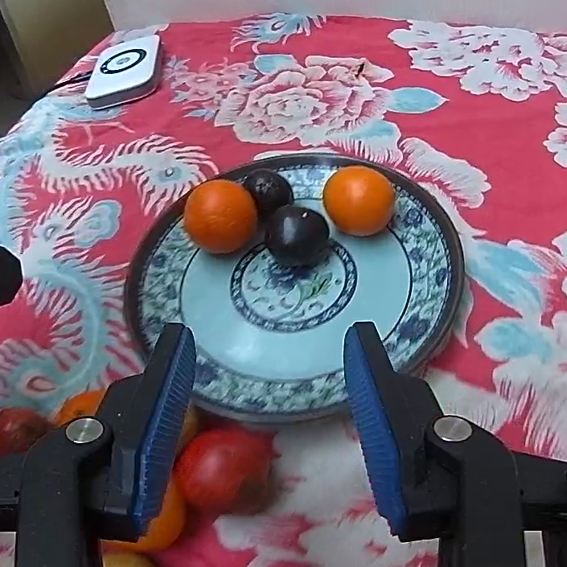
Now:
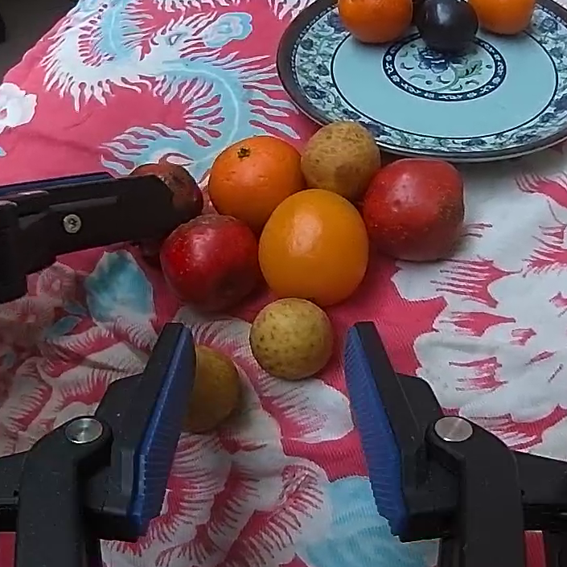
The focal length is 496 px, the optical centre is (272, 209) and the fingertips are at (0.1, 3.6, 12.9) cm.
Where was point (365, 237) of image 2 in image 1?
[177, 506]
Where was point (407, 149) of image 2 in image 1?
[228, 407]
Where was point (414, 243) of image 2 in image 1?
[225, 505]
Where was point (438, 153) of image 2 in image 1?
[260, 407]
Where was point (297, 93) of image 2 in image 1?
[139, 329]
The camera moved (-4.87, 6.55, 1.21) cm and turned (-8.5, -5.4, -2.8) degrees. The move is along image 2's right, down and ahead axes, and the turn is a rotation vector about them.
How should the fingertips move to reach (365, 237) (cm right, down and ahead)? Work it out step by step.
Same point in image 1: (177, 506)
Lens distortion: too large to triangulate
Depth ~ 14.2 cm
Right of the camera = (x - centre x) * depth / focal length = (365 - 272) * 14.2 / 496 = 2.7 cm
Down from the camera = (y - centre y) * depth / focal length = (237 - 209) * 14.2 / 496 = 0.8 cm
From the fingertips = (right, down, depth) - fingertips = (2.7, 0.8, 14.2) - (0.1, 3.6, 12.9) = (2.6, -2.8, 1.3) cm
Between the fingers? no
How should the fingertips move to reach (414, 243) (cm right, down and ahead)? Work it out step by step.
Same point in image 1: (225, 505)
Lens distortion: too large to triangulate
Depth ~ 13.9 cm
Right of the camera = (x - centre x) * depth / focal length = (414 - 272) * 13.9 / 496 = 4.0 cm
Down from the camera = (y - centre y) * depth / focal length = (243 - 209) * 13.9 / 496 = 1.0 cm
From the fingertips = (right, down, depth) - fingertips = (4.0, 1.0, 13.9) - (0.1, 3.6, 12.9) = (3.9, -2.6, 1.0) cm
Between the fingers? no
